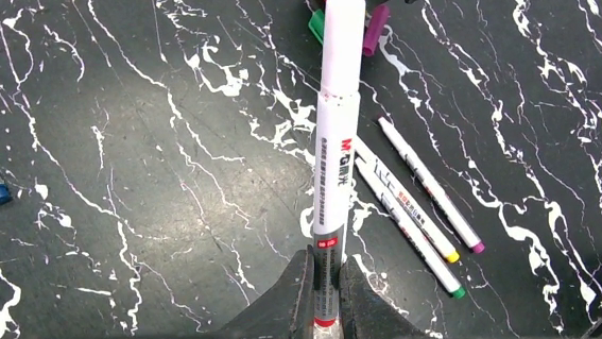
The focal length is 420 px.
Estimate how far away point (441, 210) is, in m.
0.325
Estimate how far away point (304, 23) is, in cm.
31.4
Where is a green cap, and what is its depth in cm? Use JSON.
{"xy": [314, 21], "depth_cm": 30.8}
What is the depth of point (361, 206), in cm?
30.4
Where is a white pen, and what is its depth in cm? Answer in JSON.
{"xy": [459, 223], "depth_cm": 31.9}
